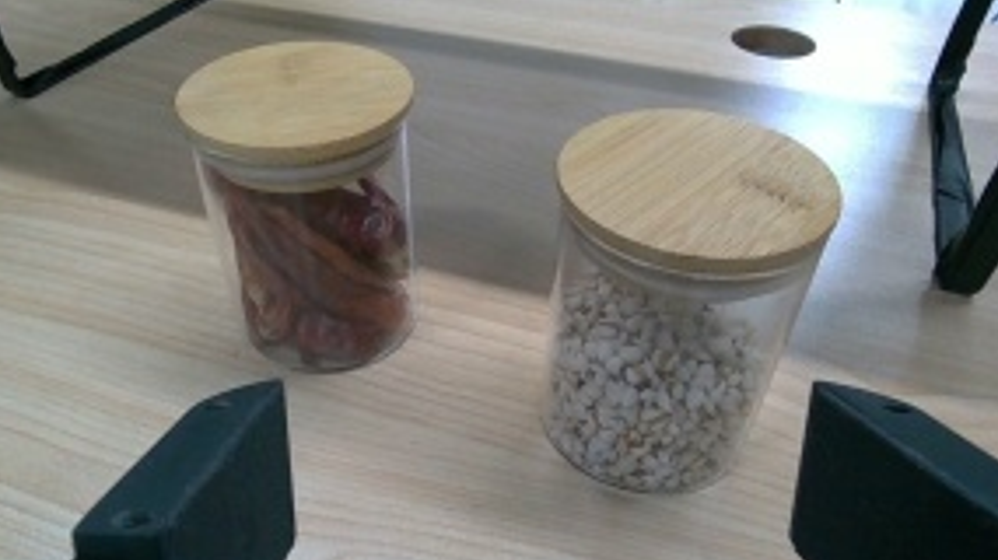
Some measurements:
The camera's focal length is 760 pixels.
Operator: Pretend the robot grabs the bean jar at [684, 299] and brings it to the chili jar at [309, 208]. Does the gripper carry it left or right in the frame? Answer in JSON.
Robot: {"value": "left"}
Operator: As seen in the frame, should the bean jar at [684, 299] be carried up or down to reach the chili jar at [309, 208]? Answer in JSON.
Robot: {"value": "up"}
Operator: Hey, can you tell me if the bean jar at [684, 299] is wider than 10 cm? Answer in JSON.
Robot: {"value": false}
